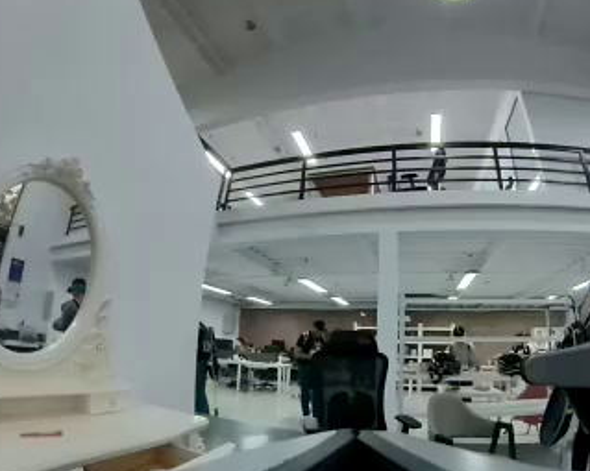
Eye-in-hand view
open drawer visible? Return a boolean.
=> true
